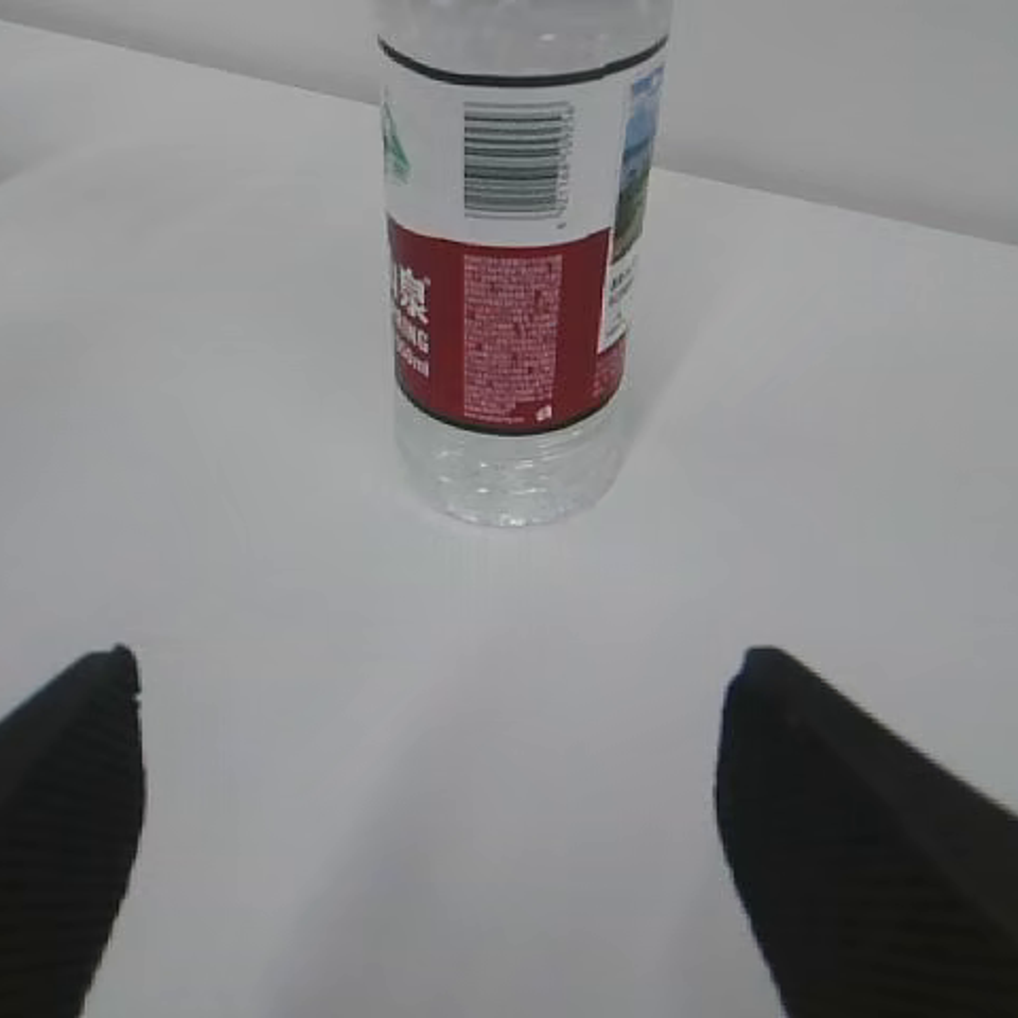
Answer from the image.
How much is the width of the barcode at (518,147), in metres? 0.021 metres
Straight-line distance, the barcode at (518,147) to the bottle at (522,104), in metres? 0.009 metres
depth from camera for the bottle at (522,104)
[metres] 0.208 metres
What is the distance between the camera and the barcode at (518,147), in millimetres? 213 millimetres
